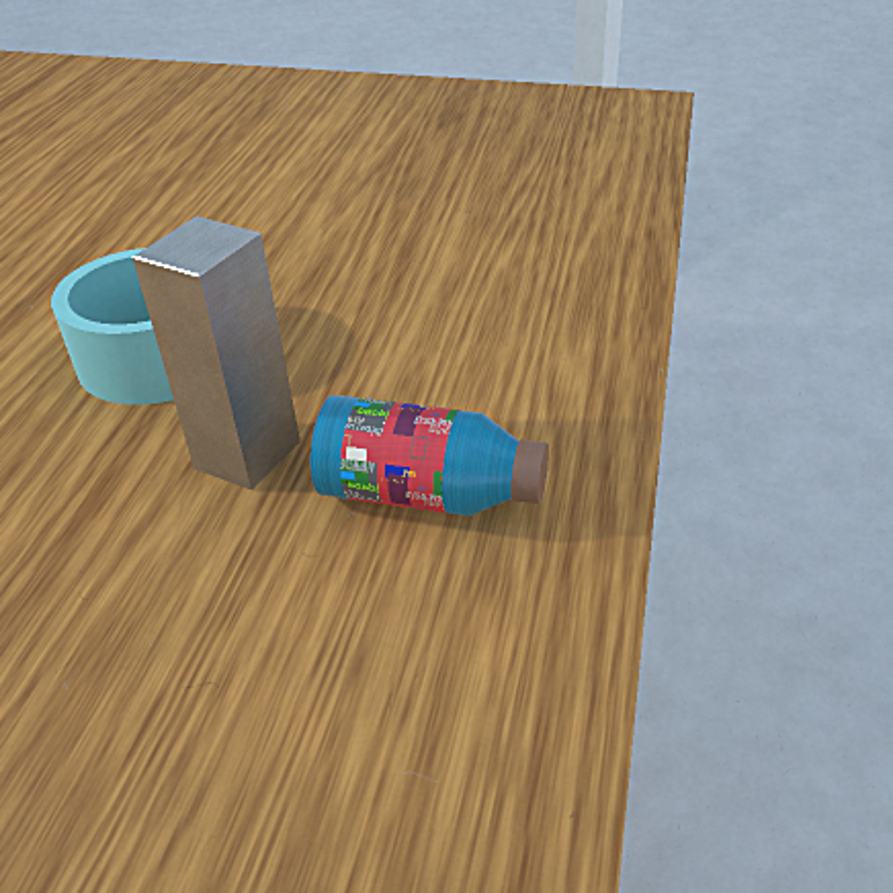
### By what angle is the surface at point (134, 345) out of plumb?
0 degrees

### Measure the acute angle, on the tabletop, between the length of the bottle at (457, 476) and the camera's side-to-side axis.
14 degrees

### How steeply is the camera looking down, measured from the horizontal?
40 degrees

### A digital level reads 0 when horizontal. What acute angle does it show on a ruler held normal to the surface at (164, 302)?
0 degrees

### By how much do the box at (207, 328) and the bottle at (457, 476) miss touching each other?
29 mm

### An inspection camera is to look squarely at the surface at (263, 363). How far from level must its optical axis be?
0 degrees

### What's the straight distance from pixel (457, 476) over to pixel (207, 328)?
130 mm

